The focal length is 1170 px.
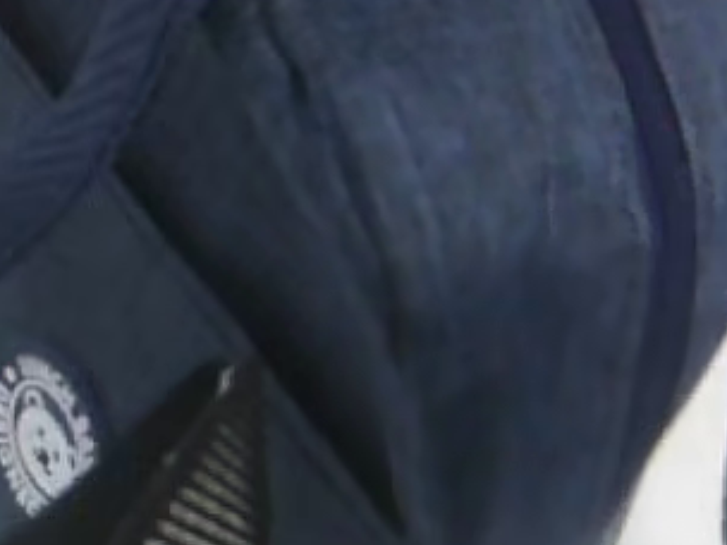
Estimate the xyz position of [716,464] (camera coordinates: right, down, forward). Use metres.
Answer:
(0.097, 0.053, 0.326)

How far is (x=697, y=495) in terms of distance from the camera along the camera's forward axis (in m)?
0.32

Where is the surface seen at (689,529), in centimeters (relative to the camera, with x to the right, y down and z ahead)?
(8.7, 6.8, 31.6)

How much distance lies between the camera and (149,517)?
9.1 centimetres

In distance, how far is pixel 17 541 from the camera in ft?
0.29

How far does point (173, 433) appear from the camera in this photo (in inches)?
4.04

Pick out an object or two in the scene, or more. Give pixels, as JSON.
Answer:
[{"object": "round white logo", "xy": [34, 438]}]

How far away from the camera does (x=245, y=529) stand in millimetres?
114

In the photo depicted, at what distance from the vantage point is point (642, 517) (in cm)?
31.6

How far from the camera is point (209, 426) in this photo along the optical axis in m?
0.10

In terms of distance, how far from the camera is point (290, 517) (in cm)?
15.2
